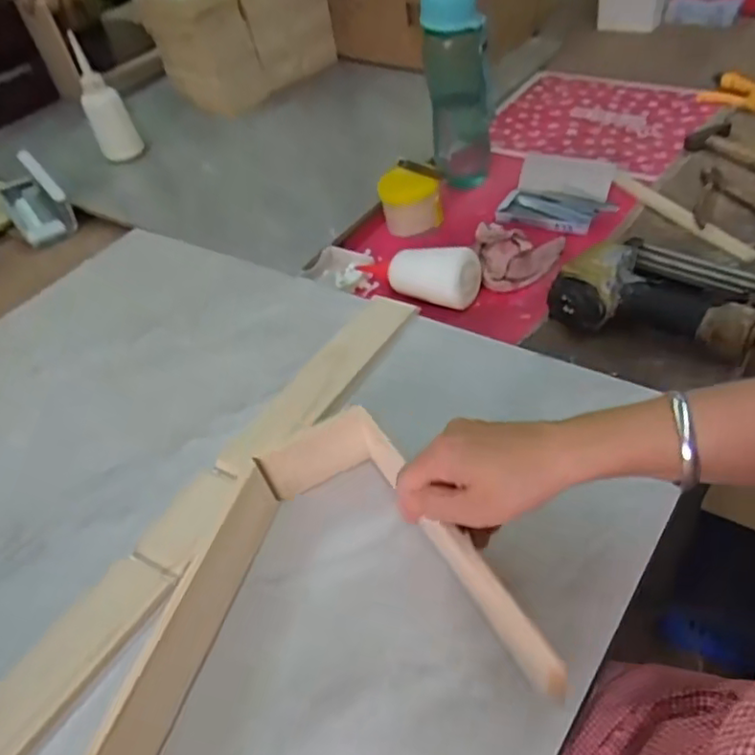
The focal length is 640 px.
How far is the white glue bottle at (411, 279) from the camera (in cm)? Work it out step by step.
Opposite edges: (355, 267), (481, 267)
Physical span ≈ 14.6 cm
Span in pixels = 481 - 355 = 126 px
Distance = focal length × physical span / span in pixels = 640 × 14.6 / 126 = 74.2 cm
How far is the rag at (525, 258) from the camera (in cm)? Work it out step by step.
Opposite edges: (473, 248), (564, 248)
Physical span ≈ 10.5 cm
Span in pixels = 564 - 473 = 91 px
Distance = focal length × physical span / span in pixels = 640 × 10.5 / 91 = 73.8 cm
